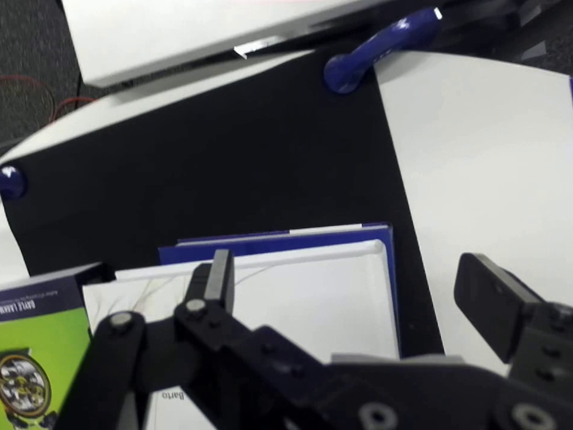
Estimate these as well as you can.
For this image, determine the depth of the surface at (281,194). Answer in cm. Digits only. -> 34.5
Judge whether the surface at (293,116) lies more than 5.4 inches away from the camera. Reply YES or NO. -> YES.
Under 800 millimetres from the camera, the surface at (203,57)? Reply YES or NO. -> YES.
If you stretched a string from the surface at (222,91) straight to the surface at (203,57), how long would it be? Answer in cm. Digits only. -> 3.3
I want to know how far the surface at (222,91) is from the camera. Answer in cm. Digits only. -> 34.0
